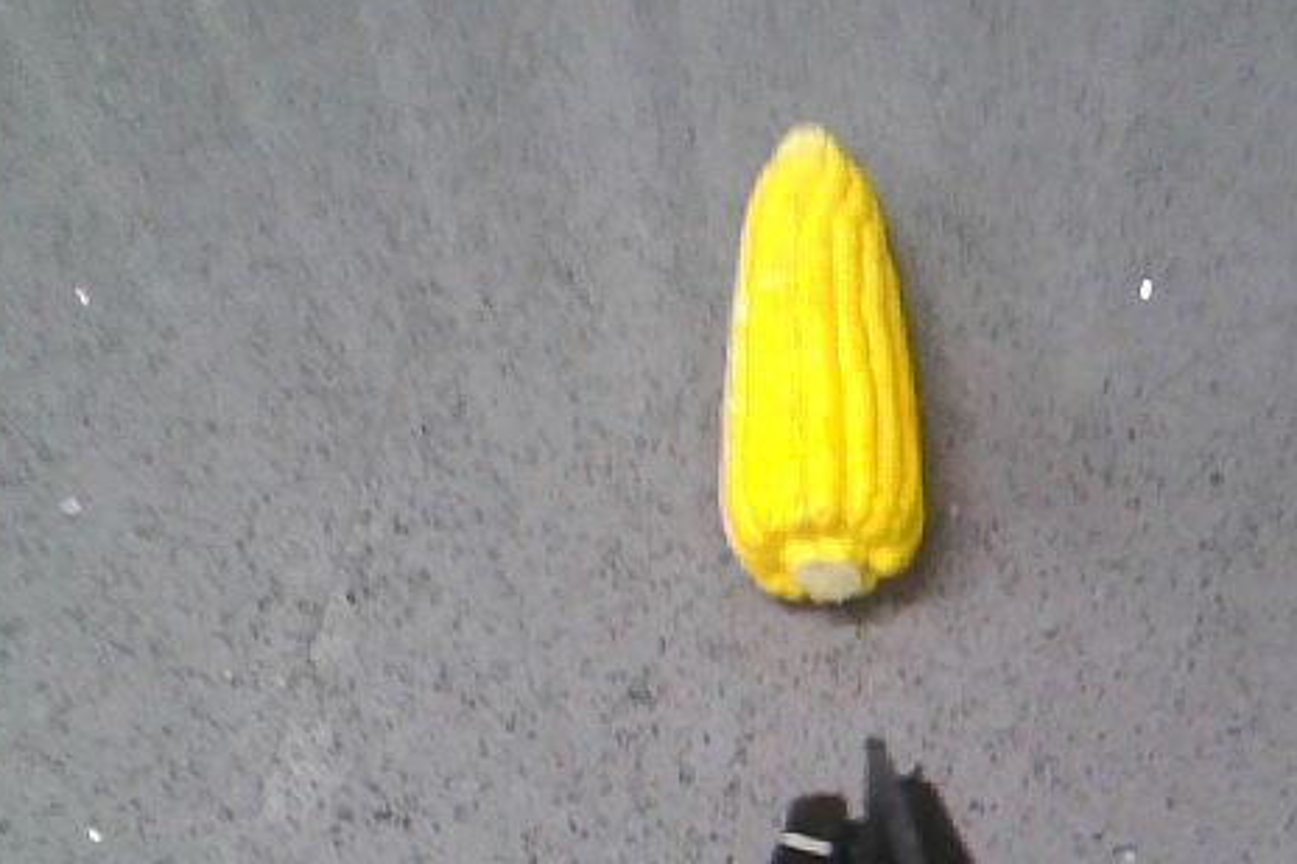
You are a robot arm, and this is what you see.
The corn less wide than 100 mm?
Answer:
yes
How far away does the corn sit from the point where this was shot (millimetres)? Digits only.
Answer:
330
